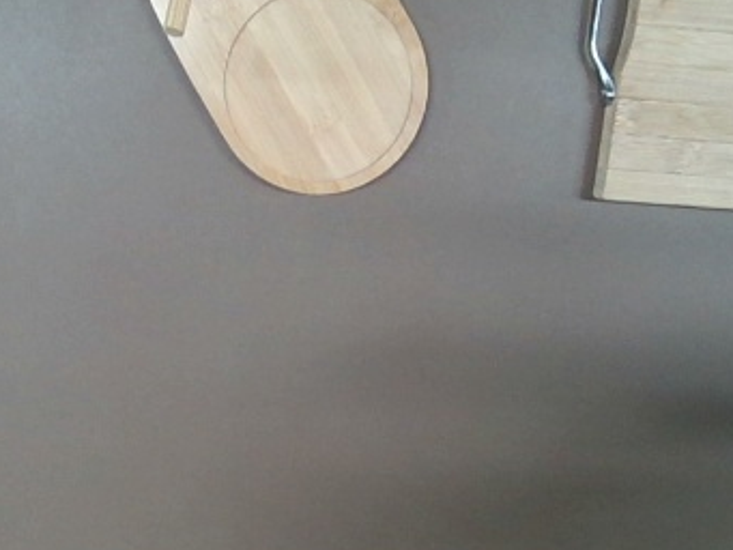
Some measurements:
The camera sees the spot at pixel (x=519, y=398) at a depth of 23.4 inches.
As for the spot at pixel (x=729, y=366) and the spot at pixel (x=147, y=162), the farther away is the spot at pixel (x=729, y=366).
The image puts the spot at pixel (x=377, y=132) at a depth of 21.2 inches.
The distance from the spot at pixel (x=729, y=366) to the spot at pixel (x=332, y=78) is 13.5 inches.
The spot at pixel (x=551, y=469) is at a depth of 23.9 inches.
